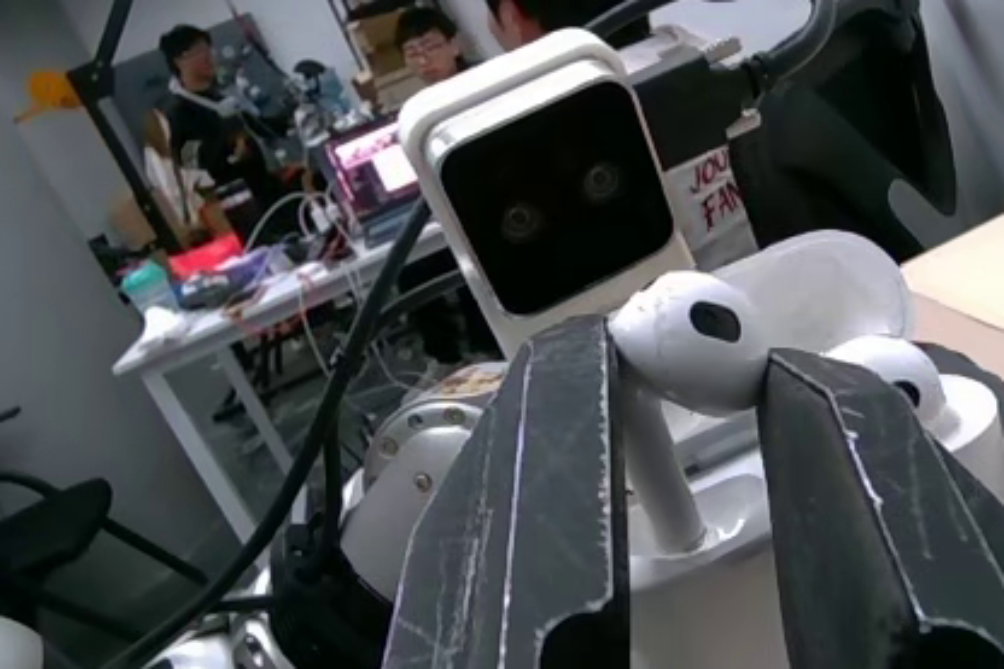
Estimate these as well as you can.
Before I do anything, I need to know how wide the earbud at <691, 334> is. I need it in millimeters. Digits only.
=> 17
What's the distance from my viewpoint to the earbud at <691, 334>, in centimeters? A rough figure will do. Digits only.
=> 10
